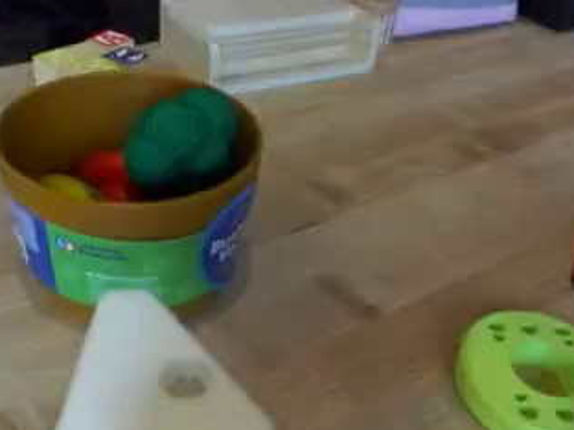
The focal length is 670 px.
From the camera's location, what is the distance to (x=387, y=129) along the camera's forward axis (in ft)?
1.983

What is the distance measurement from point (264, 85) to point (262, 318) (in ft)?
1.009

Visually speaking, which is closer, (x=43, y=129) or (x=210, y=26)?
(x=43, y=129)

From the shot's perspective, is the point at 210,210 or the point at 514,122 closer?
the point at 210,210

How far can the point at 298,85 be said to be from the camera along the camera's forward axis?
0.658m

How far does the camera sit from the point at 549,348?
382 millimetres

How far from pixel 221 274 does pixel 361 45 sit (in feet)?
1.282

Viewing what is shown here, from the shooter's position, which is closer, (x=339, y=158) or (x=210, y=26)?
(x=339, y=158)

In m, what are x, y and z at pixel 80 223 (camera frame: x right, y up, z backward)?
(-0.099, -0.004, -0.318)

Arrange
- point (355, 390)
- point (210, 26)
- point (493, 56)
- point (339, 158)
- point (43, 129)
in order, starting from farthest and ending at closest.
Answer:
point (493, 56) > point (210, 26) > point (339, 158) > point (43, 129) > point (355, 390)

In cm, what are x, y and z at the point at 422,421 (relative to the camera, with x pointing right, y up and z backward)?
(7.1, -10.8, -35.2)

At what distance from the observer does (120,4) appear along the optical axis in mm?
2816

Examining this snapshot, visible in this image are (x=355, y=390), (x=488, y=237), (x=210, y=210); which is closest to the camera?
(x=210, y=210)

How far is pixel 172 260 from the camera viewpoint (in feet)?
1.105

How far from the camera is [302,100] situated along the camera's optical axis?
0.633 metres

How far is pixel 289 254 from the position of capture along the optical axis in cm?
45.0

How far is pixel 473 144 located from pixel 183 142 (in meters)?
0.325

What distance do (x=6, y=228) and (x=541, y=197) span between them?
0.403m

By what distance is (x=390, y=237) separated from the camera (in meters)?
0.477

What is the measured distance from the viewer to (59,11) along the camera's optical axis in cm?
163.5

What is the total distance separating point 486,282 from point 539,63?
413 millimetres

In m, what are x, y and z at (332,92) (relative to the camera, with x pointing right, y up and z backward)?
(0.044, 0.119, -0.654)

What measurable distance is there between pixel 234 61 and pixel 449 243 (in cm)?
27.3
